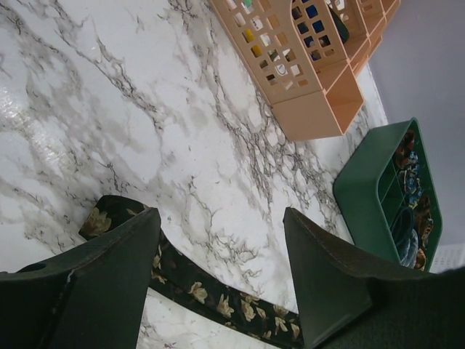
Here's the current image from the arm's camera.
[request] To put the peach perforated desk organizer located at [299, 63] at the green tray located at [370, 195], which way in the frame must it move? Answer with up or down.
[reply] Down.
[request] From the peach perforated desk organizer located at [299, 63], is the gripper toward the right or left edge of the image?
[reply] Left.
[request] Is the fabric located at [178, 278] situated farther than 8 centimetres from the tips of the gripper's fingers, straight-line? Write 1 for yes and 0 for no.
[reply] 1
[request] So in this shot, is the peach perforated desk organizer located at [299, 63] right or left of the green tray located at [370, 195]?
[reply] Left.
